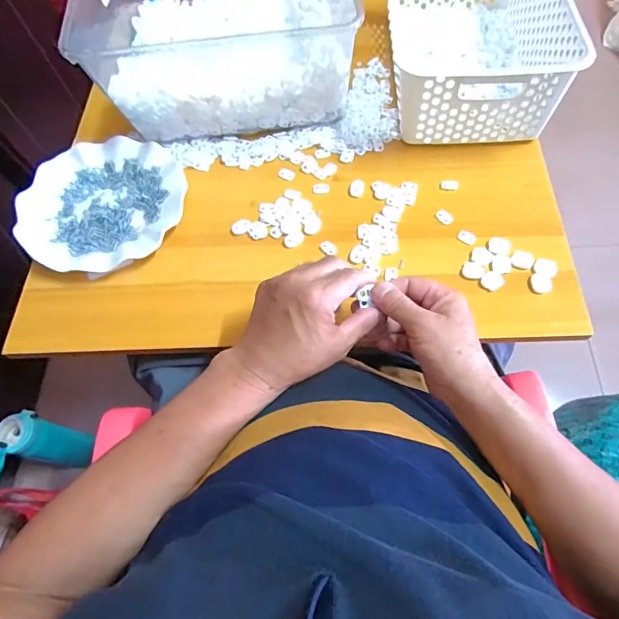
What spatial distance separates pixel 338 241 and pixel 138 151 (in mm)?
273

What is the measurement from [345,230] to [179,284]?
19.7 centimetres

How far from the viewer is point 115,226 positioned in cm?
51.4

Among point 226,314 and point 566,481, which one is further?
point 226,314

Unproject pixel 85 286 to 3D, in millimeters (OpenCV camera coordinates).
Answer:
(-237, -25, 494)

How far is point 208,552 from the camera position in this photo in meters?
0.242

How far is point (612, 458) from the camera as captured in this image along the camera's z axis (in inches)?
22.07

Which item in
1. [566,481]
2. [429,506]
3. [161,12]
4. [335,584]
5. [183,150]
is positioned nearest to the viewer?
[335,584]

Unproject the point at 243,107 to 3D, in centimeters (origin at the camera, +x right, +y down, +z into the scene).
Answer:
(-7.5, -23.8, 52.3)

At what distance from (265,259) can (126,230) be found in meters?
0.159

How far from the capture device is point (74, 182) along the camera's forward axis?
21.51 inches

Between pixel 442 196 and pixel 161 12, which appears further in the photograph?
pixel 161 12

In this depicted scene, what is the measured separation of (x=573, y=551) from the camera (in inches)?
12.17

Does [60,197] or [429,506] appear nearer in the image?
[429,506]

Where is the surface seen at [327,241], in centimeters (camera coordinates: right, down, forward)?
(2.1, -7.6, 49.0)

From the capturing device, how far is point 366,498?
0.878 ft

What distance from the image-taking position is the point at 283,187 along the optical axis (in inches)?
20.82

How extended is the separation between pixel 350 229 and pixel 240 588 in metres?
0.368

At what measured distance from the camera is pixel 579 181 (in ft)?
3.979

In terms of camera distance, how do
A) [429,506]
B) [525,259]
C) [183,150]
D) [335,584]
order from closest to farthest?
[335,584] < [429,506] < [525,259] < [183,150]

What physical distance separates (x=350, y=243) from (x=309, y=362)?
179mm

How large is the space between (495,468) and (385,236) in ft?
0.865

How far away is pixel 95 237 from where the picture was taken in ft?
1.674
